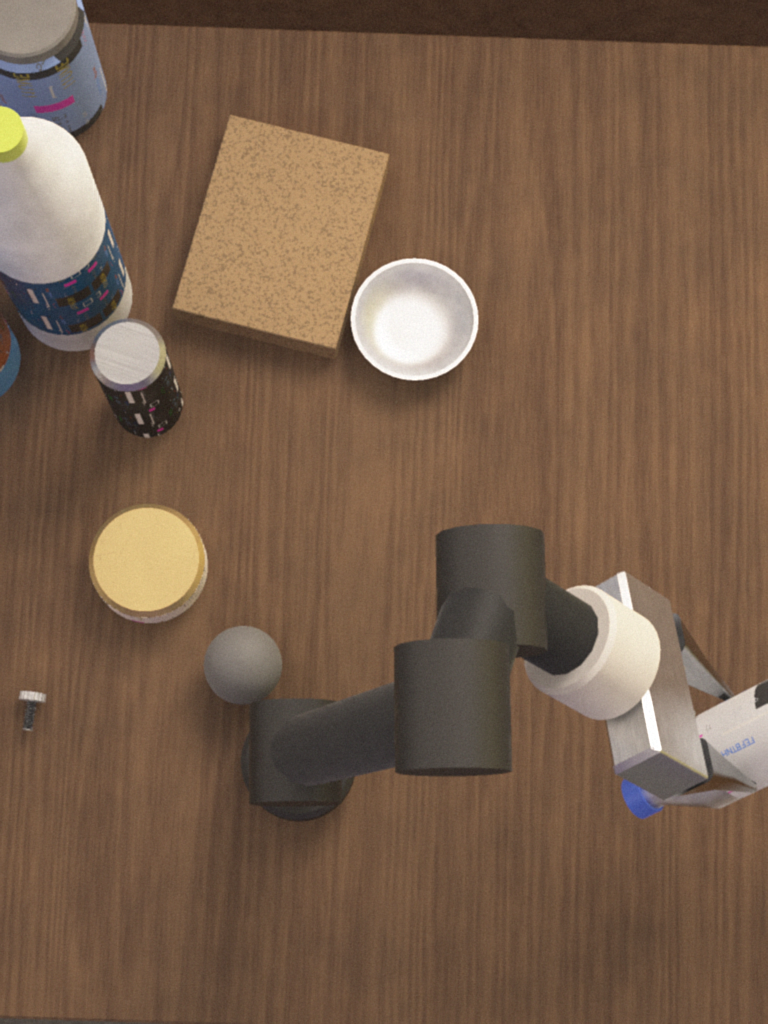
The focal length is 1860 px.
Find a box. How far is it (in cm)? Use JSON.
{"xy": [281, 237], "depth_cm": 141.9}
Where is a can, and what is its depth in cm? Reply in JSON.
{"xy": [137, 377], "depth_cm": 128.3}
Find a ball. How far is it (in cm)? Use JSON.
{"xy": [243, 665], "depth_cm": 131.9}
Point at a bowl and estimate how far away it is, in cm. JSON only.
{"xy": [414, 319], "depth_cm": 143.1}
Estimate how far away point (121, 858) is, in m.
1.344
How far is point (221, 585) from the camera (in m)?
1.388
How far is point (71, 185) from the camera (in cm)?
119.2
